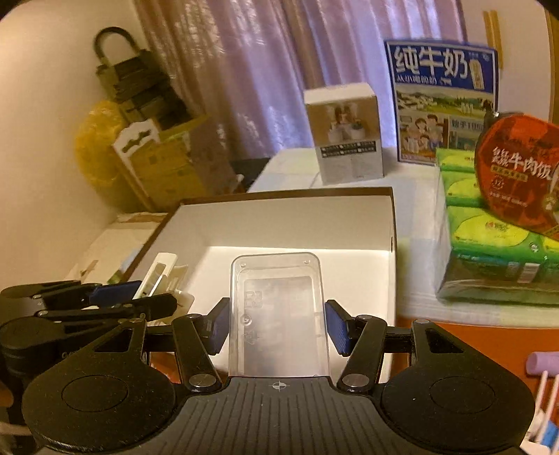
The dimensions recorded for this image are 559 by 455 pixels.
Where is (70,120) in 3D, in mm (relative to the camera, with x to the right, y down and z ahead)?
(-1207, -700, 1026)

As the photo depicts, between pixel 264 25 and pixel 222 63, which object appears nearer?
pixel 264 25

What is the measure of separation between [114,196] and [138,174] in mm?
354

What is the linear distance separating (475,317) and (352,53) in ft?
4.442

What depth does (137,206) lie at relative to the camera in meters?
1.398

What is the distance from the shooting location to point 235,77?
137.8cm

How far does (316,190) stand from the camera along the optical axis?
344 millimetres

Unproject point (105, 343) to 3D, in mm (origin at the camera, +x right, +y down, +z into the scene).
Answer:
(-57, 33, 68)

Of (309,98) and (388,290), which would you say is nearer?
(388,290)

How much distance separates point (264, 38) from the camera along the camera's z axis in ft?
3.725

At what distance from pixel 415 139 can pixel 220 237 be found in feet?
1.472

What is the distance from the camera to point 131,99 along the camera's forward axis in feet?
4.313

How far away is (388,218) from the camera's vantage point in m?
0.336

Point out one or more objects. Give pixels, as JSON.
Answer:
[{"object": "clear plastic case", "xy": [278, 315]}]

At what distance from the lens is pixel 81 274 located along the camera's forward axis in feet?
3.706

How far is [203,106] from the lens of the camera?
1.619m

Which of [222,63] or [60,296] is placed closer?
[60,296]

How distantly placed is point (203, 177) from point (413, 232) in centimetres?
95.3
